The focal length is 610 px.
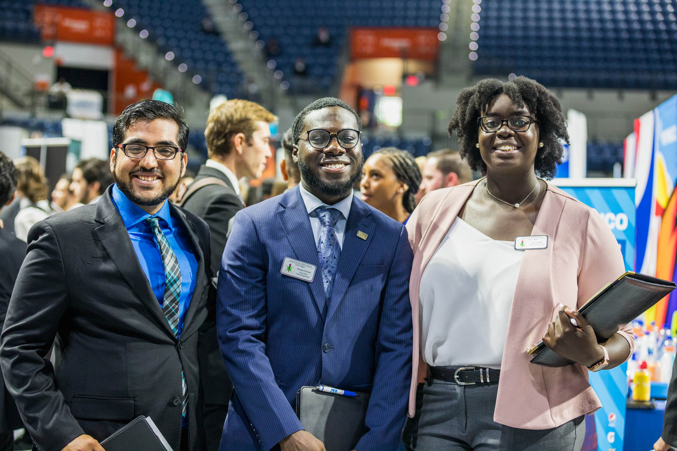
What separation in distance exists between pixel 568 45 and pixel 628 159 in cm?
930

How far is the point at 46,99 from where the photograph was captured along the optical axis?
42.7 ft

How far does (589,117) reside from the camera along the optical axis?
13.1 m

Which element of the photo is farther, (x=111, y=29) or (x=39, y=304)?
(x=111, y=29)

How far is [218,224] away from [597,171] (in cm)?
1089

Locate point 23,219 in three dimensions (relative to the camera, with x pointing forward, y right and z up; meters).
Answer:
(4.23, -2.17, 0.04)

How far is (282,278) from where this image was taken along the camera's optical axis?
6.16ft

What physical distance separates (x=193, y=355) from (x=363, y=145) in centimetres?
1080

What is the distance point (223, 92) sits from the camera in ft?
46.2

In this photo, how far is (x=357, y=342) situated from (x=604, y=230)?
0.83m

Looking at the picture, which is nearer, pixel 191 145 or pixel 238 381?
pixel 238 381

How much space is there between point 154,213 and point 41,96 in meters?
13.4

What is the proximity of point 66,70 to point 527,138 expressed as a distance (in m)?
17.0

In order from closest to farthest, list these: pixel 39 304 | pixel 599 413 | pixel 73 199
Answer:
pixel 39 304
pixel 599 413
pixel 73 199

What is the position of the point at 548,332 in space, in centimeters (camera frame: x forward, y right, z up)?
(174, 60, -30)

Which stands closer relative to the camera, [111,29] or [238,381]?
[238,381]

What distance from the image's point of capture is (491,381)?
1.85m

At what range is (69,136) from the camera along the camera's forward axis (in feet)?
26.8

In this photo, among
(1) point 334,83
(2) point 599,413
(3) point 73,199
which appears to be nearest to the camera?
(2) point 599,413

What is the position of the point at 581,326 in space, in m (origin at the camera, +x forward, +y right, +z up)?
(1.69, 0.67, -0.28)

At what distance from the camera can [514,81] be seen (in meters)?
2.05

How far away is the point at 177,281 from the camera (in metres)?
1.93

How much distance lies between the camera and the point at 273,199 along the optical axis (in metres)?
2.03
